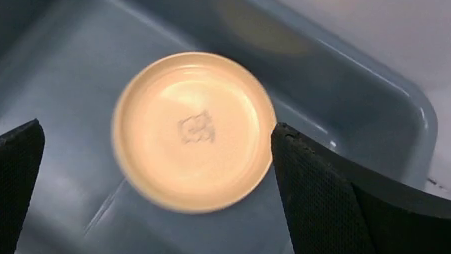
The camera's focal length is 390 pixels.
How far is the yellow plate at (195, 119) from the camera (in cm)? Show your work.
Real size ≈ 19.9 cm
Edges: (184, 211), (201, 53)
Apparent size = √((201 - 184)² + (211 - 53)²) = 159 px
Depth = focal length · real size / apparent size = 390 · 19.9 / 159 = 48.8 cm
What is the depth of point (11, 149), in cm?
11.9
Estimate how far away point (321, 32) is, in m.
0.422
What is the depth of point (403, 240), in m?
0.064
